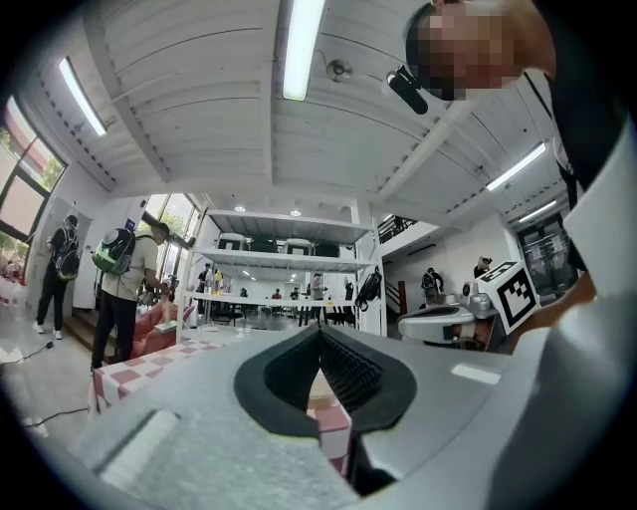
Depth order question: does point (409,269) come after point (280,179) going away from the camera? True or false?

true

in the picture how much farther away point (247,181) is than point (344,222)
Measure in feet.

1.8

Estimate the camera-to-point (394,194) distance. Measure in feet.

9.5

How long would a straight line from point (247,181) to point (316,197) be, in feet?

4.1

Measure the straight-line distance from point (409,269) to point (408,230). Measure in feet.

5.7

